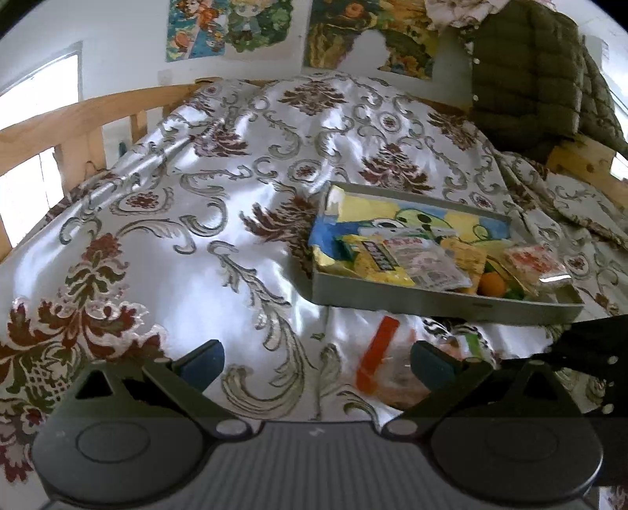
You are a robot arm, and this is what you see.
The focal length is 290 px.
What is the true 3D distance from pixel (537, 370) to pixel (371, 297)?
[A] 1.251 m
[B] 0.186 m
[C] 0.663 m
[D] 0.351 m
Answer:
[B] 0.186 m
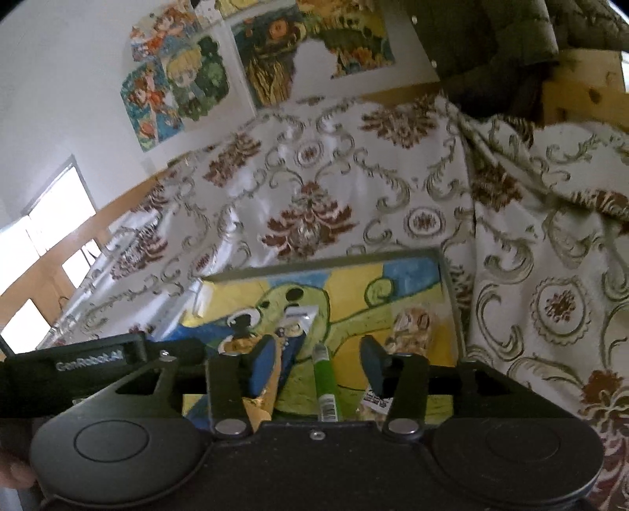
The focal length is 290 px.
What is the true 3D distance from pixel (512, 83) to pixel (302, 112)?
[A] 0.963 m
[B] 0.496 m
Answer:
[B] 0.496 m
